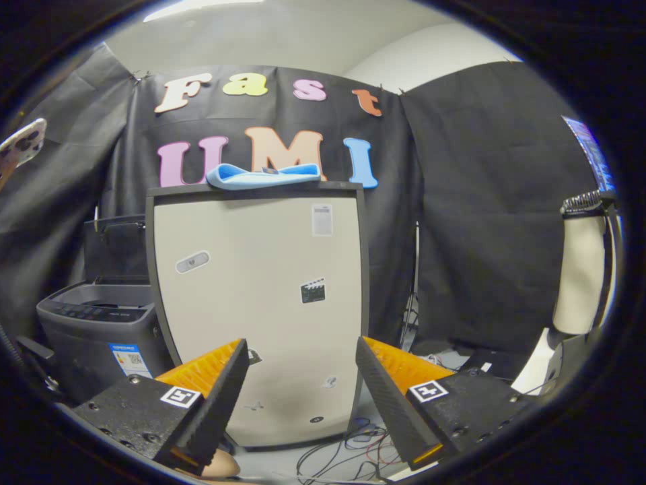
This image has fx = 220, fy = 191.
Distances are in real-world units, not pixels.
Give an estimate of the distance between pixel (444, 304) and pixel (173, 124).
1.654 m.

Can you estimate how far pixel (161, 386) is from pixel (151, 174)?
0.922 m.

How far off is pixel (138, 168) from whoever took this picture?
0.610 m.

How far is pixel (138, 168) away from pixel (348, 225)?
0.863 m.

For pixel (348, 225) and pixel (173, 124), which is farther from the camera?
Pixel (173, 124).

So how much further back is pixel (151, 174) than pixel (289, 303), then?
0.262 m.

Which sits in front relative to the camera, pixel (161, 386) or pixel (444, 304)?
Pixel (161, 386).

